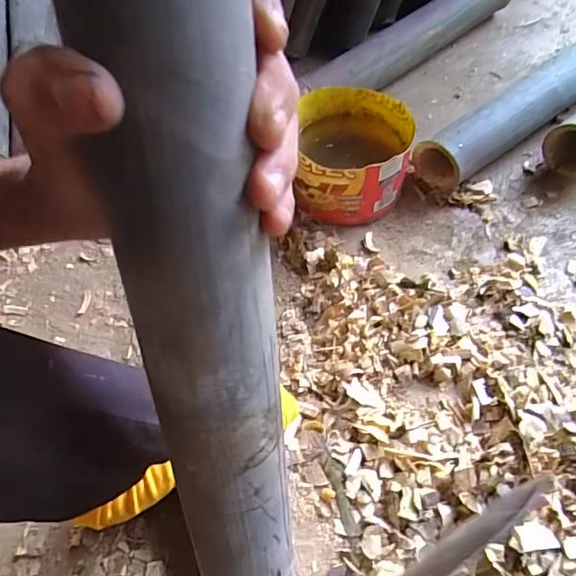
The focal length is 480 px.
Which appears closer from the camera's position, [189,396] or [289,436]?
[189,396]

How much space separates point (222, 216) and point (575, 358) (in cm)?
46.2

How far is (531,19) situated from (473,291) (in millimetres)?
508

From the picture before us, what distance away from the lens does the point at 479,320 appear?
1.703 ft

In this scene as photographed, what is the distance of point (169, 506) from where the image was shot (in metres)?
0.443

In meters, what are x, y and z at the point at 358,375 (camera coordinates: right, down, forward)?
(0.071, 0.088, 0.482)

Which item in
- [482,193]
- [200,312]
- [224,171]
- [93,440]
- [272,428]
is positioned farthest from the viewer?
[482,193]

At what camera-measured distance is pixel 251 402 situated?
0.209m

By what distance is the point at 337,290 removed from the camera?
530mm

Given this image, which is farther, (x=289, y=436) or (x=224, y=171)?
(x=289, y=436)

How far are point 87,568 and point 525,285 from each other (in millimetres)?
508

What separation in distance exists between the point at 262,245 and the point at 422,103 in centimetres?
59.7

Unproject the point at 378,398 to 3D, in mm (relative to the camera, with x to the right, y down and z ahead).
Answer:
(90, 110, 478)

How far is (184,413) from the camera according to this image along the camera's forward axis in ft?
0.670

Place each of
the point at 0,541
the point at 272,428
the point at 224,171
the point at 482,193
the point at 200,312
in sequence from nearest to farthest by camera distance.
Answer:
1. the point at 224,171
2. the point at 200,312
3. the point at 272,428
4. the point at 0,541
5. the point at 482,193

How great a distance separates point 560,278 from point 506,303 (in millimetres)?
79

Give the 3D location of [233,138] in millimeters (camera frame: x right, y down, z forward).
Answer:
(-17, -48, 153)

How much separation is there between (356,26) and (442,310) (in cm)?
49.5

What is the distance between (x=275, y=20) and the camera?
0.157 m

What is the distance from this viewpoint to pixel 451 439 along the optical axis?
45.1 cm

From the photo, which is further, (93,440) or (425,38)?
(425,38)

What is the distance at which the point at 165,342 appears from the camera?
186 mm

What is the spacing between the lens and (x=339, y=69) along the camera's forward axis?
632 mm
